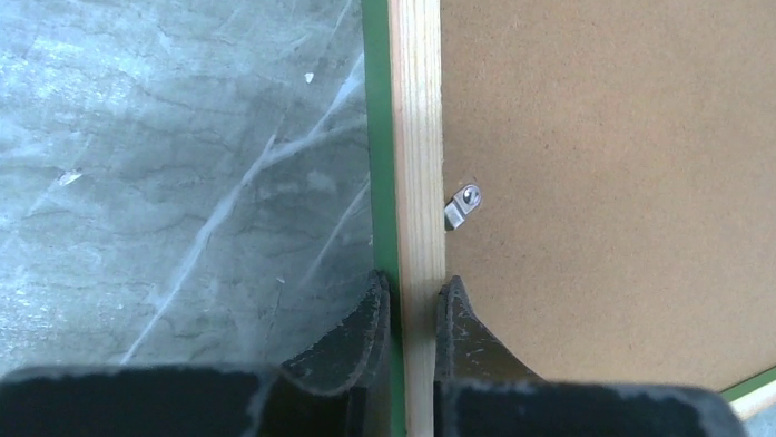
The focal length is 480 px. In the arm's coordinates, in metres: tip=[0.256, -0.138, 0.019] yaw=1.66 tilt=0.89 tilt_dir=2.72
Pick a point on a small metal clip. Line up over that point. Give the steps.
Small metal clip: pixel (467, 201)
Spot straight below the gripper: (412, 277)
Offset right in the image ≈ 0.014 m
Offset up in the image ≈ 0.025 m
Image right, in the arm's axes = (cos(yaw), sin(yaw)) = (cos(1.66), sin(1.66)) = (-0.089, 0.996)
Image up, in the arm's axes = (-sin(yaw), cos(yaw)) = (-0.996, -0.089)
Move = offset right × image right + offset up × image up = 0.014 × (-0.089, 0.996) + 0.025 × (-0.996, -0.089) = (-0.026, 0.012) m
Goal = tip + move = (0.256, -0.138) + (-0.026, 0.012) = (0.230, -0.126) m
Length of the move = √((-0.026)² + 0.012²) = 0.029 m
Lined up before the move (within 0.02 m)? 0.029 ≥ 0.02, so no
